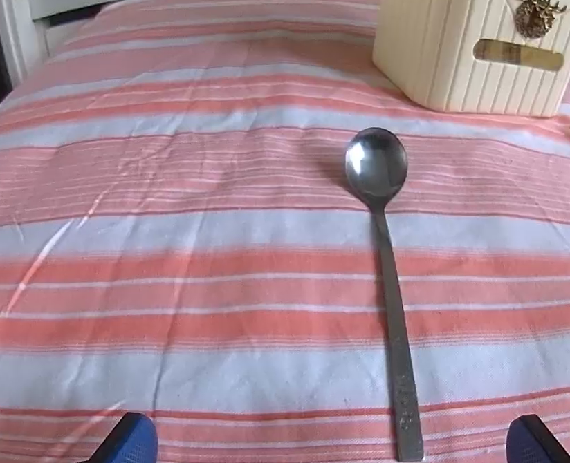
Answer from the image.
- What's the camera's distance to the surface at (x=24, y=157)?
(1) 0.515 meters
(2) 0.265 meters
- (2)
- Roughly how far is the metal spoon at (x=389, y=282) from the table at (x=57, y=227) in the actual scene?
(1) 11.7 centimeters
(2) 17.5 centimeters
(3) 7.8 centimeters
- (2)
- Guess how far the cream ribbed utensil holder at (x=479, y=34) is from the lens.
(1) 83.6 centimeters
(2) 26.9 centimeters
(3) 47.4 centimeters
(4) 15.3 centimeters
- (2)
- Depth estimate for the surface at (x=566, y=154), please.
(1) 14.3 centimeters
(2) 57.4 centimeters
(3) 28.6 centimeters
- (3)
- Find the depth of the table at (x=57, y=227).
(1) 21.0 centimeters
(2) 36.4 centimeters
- (1)
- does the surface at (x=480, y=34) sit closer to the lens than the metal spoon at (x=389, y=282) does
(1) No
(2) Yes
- (1)
